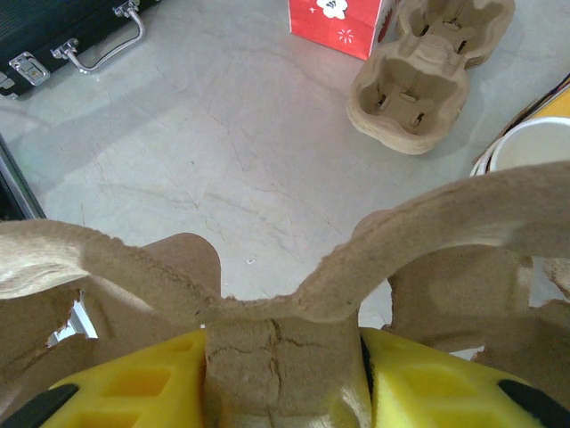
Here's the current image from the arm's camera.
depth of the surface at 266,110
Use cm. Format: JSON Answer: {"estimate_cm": 42.2}
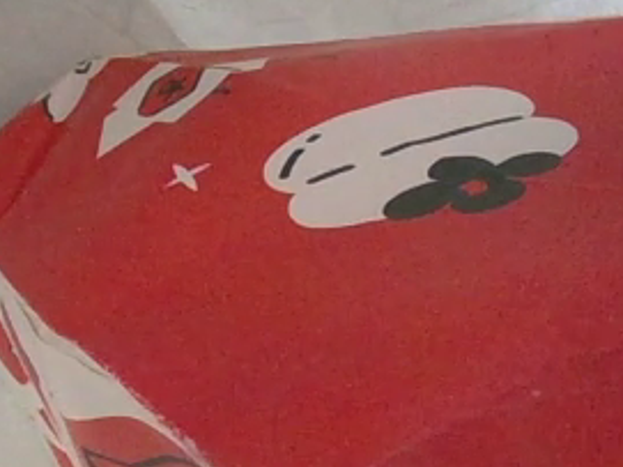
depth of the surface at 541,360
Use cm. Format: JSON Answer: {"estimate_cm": 7.0}
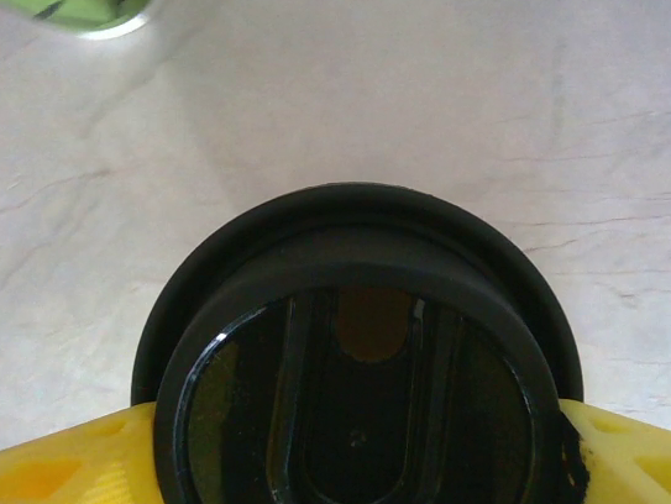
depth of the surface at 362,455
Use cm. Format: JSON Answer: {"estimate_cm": 8.5}
